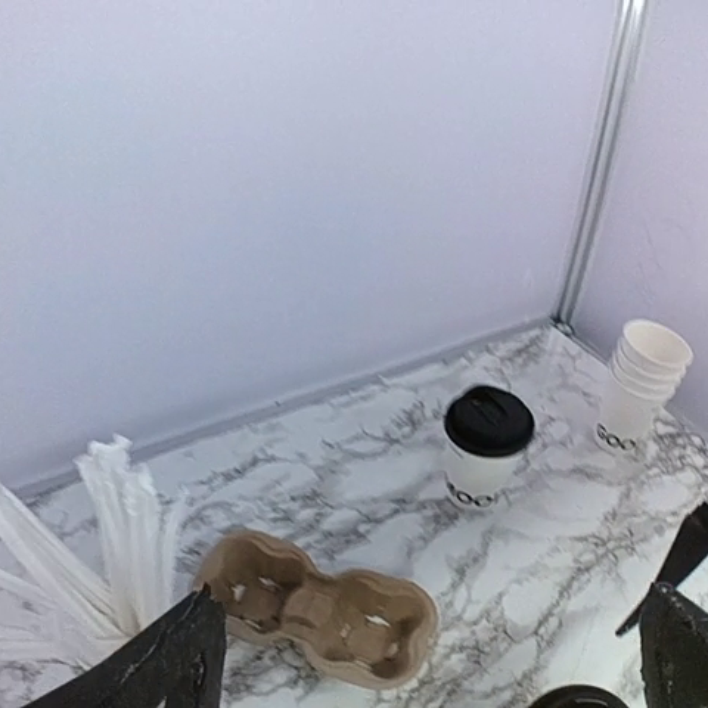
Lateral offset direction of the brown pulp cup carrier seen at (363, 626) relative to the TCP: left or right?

I'm going with left.

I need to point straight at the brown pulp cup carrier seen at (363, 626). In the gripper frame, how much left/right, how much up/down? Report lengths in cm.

You'd move 5.9 centimetres to the left and 29.8 centimetres down.

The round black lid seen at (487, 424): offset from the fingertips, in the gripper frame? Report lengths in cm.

In the end effector's own frame, reaching the round black lid seen at (487, 424) takes a move of 5.5 centimetres to the right, 15.9 centimetres down and 33.8 centimetres forward.

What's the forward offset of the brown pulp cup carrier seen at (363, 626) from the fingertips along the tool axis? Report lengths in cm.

Estimated 20.9 centimetres.

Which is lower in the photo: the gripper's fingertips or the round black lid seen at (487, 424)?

In the photo, the gripper's fingertips appear lower than the round black lid seen at (487, 424).

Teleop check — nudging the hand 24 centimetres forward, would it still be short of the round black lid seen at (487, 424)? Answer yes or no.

Yes.

